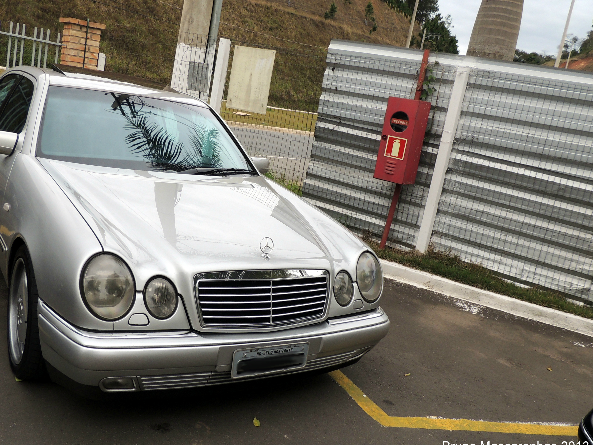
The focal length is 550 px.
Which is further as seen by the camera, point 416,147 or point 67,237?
point 416,147

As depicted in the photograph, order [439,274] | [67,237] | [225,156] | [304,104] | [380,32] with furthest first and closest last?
[380,32] → [304,104] → [439,274] → [225,156] → [67,237]

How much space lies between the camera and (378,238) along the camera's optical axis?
6613mm

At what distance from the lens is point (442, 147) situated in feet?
19.8

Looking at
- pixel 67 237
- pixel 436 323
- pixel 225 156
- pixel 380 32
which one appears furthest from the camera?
pixel 380 32

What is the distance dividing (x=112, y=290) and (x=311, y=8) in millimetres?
63034

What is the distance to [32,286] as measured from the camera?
2606 millimetres

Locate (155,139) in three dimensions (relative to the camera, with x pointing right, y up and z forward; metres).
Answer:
(-0.96, 0.57, 3.75)

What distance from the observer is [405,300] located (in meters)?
5.22

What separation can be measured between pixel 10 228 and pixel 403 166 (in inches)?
157

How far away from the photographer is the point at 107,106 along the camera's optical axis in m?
3.74

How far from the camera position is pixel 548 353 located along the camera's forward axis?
462 centimetres

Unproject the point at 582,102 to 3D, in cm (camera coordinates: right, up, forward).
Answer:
(274, 115, 547)

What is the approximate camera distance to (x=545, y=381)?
13.5 feet

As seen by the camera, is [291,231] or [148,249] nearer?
[148,249]

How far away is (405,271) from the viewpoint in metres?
5.83

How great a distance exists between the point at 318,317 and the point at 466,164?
3764mm

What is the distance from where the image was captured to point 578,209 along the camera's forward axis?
219 inches

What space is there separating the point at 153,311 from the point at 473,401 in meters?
2.24

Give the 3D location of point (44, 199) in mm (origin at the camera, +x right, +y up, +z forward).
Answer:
(-1289, 120, 2775)

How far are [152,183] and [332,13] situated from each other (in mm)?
60265

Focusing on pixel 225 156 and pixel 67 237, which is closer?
pixel 67 237

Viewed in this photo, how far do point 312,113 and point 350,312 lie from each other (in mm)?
4672
